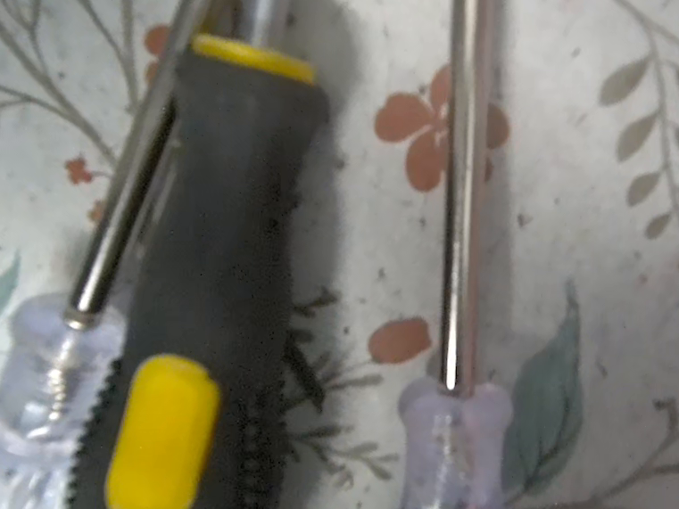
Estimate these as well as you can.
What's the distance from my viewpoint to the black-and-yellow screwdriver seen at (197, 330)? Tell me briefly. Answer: The depth is 74 millimeters.
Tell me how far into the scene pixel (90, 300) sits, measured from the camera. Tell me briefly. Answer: 93 millimeters from the camera.
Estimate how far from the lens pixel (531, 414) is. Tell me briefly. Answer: About 86 millimeters.
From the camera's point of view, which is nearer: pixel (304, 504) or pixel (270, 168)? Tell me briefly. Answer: Pixel (270, 168) is closer to the camera.
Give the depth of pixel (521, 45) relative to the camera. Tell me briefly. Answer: About 76 millimeters.
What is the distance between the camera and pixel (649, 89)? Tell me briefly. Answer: That's 73 millimeters.
